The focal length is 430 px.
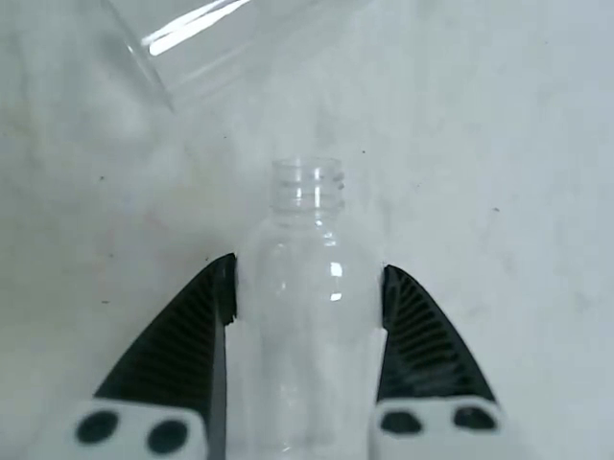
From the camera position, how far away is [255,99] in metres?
0.174

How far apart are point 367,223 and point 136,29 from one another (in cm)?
11.7

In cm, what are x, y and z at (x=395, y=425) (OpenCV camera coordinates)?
(1.4, 3.4, 7.6)

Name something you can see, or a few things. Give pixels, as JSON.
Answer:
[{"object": "clear bottle", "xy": [307, 287]}]

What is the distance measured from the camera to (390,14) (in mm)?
189

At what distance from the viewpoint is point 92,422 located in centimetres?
7.4

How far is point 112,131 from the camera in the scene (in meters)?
0.162

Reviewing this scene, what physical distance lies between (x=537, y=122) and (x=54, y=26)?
8.04 inches

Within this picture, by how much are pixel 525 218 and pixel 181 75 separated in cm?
15.7

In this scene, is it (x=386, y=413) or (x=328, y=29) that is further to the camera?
(x=328, y=29)

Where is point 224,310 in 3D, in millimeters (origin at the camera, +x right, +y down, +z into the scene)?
(-25, 22, 119)

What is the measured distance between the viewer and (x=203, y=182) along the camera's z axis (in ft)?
0.546

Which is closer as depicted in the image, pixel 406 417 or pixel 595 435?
pixel 406 417

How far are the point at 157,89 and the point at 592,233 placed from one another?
198mm

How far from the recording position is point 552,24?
0.207 m

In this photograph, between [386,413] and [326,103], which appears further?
[326,103]

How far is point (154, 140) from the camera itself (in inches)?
6.48

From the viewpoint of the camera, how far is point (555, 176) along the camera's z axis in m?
0.198
